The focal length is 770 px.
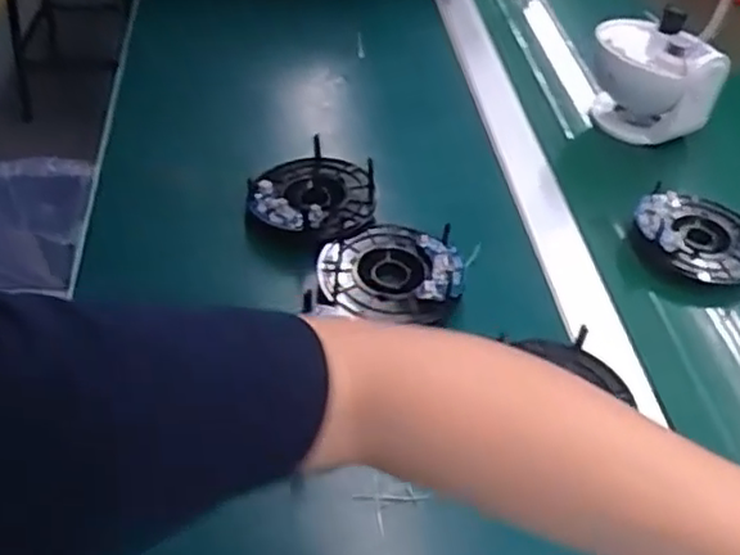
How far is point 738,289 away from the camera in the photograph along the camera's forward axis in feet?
1.906

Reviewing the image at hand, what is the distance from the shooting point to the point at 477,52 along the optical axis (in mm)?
1016

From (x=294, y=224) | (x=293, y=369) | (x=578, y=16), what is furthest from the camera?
(x=578, y=16)

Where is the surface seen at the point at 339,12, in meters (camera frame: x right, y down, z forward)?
(-0.037, -0.329, 0.951)

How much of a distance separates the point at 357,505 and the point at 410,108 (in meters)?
0.549

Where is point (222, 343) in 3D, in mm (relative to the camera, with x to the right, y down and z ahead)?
(-52, 24, 273)

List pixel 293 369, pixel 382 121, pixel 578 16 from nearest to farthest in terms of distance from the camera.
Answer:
1. pixel 293 369
2. pixel 382 121
3. pixel 578 16

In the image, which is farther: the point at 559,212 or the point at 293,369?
the point at 559,212

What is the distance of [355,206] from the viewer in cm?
59.2

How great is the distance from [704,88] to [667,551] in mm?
516

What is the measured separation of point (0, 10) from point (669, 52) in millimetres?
1587

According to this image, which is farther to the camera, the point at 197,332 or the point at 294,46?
the point at 294,46

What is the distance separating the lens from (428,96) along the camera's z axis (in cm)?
82.6

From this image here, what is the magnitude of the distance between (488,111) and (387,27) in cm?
25.9

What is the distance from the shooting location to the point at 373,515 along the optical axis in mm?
439

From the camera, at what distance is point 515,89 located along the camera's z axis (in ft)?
3.460

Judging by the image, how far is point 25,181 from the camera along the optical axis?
859mm

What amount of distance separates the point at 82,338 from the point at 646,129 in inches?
24.08

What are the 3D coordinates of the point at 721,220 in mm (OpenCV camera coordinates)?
(286, -46, 623)

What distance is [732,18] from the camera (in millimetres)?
1014

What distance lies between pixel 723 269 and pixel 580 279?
68.9cm

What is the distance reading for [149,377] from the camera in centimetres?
25.9
